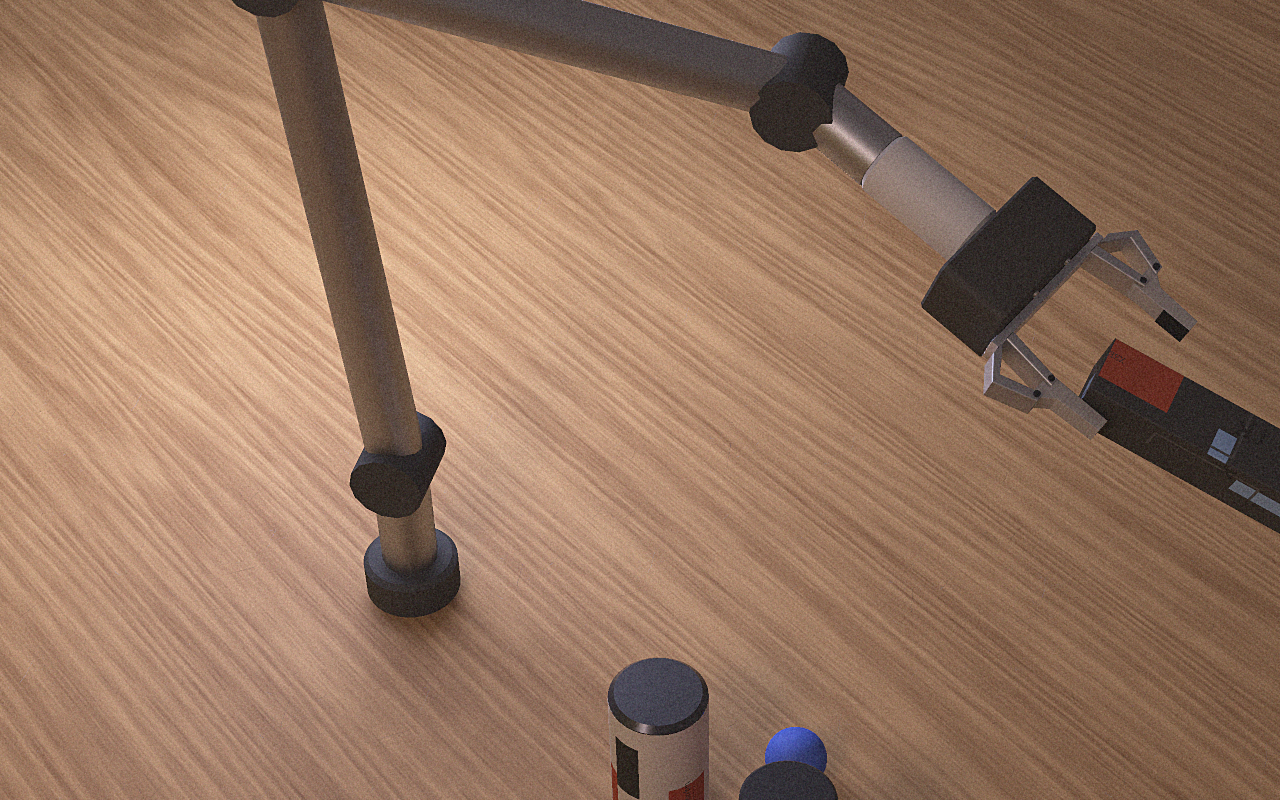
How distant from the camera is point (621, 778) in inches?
58.33

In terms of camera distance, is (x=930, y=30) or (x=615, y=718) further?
(x=930, y=30)

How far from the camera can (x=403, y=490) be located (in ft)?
5.204

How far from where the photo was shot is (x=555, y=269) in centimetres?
198.3

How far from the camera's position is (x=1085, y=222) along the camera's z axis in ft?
4.608

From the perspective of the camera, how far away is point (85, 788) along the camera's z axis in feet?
5.119

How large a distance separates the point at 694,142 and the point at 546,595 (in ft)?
1.963

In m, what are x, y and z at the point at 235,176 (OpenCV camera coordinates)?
(-0.380, -0.210, 2.098)

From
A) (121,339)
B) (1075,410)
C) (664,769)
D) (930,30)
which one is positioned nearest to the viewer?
(1075,410)

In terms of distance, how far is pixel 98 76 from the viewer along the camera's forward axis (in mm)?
2230

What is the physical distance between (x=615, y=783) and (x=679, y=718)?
89mm

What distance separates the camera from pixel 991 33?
2253 mm

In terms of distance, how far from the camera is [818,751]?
1.525 meters

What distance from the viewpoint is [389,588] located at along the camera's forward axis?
5.424ft

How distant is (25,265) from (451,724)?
2.234 ft

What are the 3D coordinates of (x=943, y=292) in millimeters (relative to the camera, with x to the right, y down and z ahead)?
(188, -67, 1388)

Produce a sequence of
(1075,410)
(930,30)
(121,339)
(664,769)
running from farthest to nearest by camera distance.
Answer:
(930,30), (121,339), (664,769), (1075,410)

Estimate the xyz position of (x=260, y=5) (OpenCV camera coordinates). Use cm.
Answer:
(-22.7, -23.6, 133.5)

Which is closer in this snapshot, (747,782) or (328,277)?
(747,782)

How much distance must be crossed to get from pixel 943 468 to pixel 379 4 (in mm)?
657

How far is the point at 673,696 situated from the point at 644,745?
0.121 feet

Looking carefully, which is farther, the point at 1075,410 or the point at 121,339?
the point at 121,339

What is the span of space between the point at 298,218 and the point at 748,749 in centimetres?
73.9
